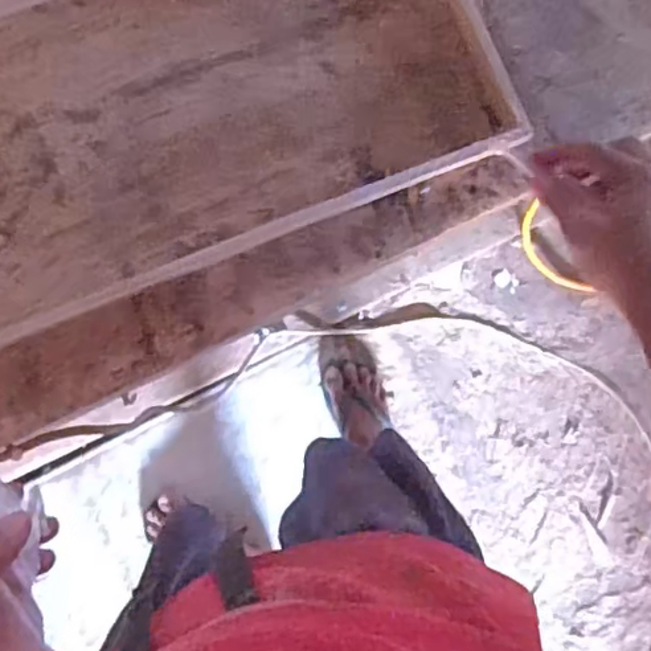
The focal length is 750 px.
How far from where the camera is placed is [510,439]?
1.367 m

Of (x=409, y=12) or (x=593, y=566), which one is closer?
(x=409, y=12)

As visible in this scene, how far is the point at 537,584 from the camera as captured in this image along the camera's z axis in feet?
4.508

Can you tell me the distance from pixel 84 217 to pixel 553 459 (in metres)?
1.071

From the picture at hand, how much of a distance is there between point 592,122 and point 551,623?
1064mm

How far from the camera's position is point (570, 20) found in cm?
57.7

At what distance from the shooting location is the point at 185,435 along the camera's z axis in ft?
4.364

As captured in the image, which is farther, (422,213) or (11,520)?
(422,213)

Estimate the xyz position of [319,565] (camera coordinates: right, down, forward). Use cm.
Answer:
(-0.3, 15.9, 52.2)

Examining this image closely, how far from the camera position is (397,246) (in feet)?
1.864

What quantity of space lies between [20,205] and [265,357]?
79.7 cm

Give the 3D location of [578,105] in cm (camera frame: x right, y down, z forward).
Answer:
(20.2, -17.6, 57.8)

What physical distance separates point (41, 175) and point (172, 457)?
857 mm

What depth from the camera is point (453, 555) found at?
0.583 meters

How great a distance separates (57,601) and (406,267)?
78.9cm

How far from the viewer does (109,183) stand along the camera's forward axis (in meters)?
0.544

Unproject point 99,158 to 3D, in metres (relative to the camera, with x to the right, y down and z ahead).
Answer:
(-0.163, -0.123, 0.545)

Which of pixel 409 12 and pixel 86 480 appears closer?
pixel 409 12

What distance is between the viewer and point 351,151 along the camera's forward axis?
555 millimetres

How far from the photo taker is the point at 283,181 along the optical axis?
1.794 feet

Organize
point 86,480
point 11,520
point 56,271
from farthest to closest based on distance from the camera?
point 86,480 > point 56,271 > point 11,520

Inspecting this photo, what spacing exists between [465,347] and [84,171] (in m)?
0.943

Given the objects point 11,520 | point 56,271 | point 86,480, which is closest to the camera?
point 11,520
